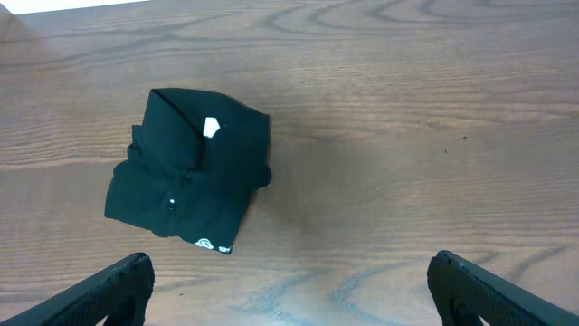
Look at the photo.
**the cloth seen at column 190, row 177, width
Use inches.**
Just about 7.3 in.

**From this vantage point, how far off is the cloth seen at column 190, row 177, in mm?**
About 371 mm from the camera.

